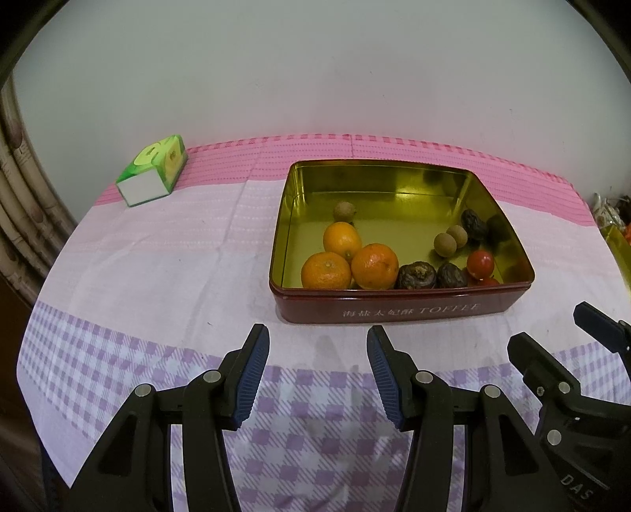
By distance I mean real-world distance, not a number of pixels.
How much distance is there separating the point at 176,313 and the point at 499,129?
612mm

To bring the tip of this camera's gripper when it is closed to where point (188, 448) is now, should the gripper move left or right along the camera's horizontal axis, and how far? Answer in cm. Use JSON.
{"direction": "left", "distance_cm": 3.2}

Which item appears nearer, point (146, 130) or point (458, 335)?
point (458, 335)

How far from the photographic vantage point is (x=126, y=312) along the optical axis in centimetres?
20.8

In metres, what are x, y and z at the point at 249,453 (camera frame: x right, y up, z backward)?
(-0.049, -0.138, -0.135)

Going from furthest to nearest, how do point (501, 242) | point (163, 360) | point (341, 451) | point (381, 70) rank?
point (381, 70) > point (501, 242) > point (163, 360) > point (341, 451)

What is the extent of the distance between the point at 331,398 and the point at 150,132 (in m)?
0.613

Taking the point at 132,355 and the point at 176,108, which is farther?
the point at 176,108

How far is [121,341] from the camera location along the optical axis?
18.7cm

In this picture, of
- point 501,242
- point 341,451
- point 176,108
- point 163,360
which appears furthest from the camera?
point 176,108

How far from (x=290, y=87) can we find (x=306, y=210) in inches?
10.19

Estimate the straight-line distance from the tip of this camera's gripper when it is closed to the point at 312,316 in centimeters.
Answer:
5.6

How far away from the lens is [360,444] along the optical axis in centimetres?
13.8

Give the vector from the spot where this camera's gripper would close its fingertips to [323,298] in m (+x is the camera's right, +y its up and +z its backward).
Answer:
(0.006, 0.013, -0.035)

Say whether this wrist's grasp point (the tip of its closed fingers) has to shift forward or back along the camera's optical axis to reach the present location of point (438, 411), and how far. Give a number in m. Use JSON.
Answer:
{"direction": "back", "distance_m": 0.074}

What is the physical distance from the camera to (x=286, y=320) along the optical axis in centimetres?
20.1

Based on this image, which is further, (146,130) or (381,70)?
(146,130)

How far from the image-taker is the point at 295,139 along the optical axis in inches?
15.84

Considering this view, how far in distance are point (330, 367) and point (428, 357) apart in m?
0.081

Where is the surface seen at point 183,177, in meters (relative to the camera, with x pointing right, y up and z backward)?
(-0.237, 0.162, -0.371)

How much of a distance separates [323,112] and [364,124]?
0.080 metres

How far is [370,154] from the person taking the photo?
1.196 feet

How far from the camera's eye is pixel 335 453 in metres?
0.135

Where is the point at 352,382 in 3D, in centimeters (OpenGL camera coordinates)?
(2.8, -8.8, -16.7)

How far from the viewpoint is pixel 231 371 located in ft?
0.261

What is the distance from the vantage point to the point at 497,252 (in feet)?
0.708

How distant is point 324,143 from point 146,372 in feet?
1.375
